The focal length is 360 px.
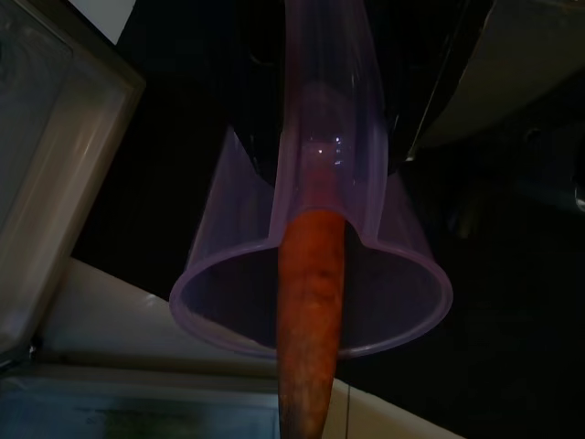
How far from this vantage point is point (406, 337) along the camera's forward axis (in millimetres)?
132

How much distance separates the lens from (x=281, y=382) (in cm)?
10.0

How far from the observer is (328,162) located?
0.085 meters

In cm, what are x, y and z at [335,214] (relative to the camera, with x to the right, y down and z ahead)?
(1.1, -0.3, 8.8)

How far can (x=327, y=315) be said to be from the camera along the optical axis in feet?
0.314

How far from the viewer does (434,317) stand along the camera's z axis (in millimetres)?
125

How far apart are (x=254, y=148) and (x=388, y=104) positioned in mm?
31

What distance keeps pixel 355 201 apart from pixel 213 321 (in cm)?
8.0

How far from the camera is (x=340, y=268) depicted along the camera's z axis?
0.312 ft

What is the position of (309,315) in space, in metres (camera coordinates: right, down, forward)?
(0.005, 0.023, 0.095)

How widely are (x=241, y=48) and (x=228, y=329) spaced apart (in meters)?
0.108

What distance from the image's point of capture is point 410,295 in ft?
0.429

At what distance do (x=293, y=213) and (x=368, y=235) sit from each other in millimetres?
19

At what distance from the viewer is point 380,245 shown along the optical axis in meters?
0.088

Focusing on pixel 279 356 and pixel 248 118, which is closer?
pixel 248 118
